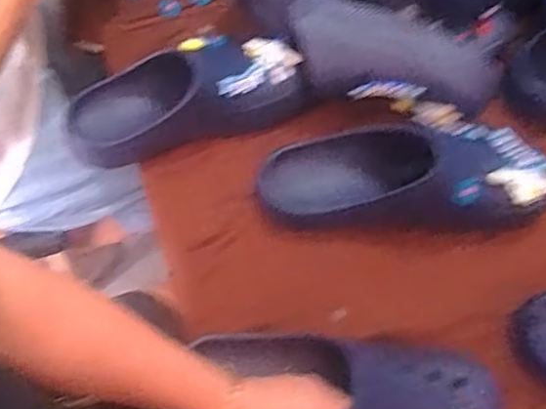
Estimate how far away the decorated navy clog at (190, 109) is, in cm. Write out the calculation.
Edge pixels: (67, 128), (302, 65)
Actual span ~ 25.9 cm
Apparent span = sqrt((302 - 67)**2 + (128 - 65)**2) = 243 px
Focal length ~ 650 px
Depth = focal length * actual span / apparent span = 650 * 25.9 / 243 = 69.3 cm
